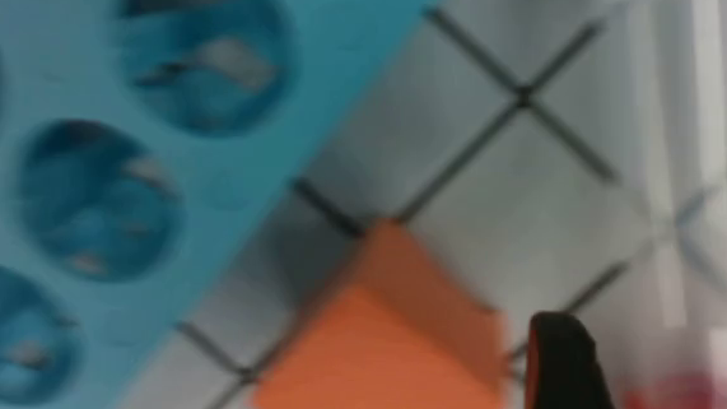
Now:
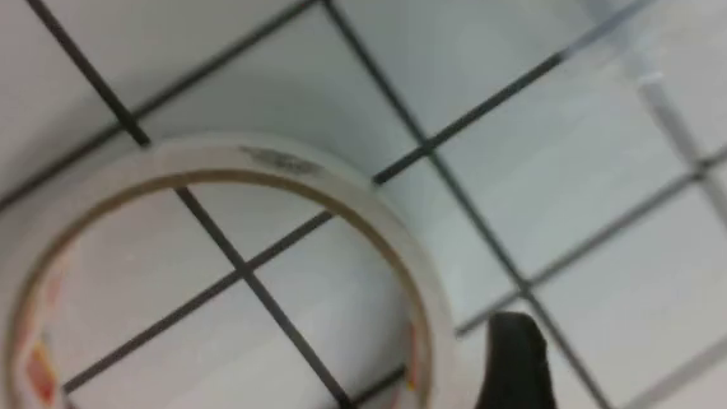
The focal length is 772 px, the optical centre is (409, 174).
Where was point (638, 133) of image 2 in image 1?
out of view
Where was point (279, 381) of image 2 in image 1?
out of view
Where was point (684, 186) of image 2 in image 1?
out of view
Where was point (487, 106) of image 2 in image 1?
out of view
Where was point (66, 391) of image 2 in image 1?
out of view
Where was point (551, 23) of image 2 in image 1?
out of view
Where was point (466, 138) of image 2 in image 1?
out of view
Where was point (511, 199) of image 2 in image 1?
out of view
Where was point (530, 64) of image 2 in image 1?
out of view
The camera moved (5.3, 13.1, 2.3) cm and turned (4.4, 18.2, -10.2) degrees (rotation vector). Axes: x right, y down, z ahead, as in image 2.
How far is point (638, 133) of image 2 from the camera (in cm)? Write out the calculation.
In image 1: out of view, so can't triangulate
Estimated depth ≈ 19.3 cm
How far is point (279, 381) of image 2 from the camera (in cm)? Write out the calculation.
In image 1: out of view, so can't triangulate
Estimated depth ≈ 18.9 cm
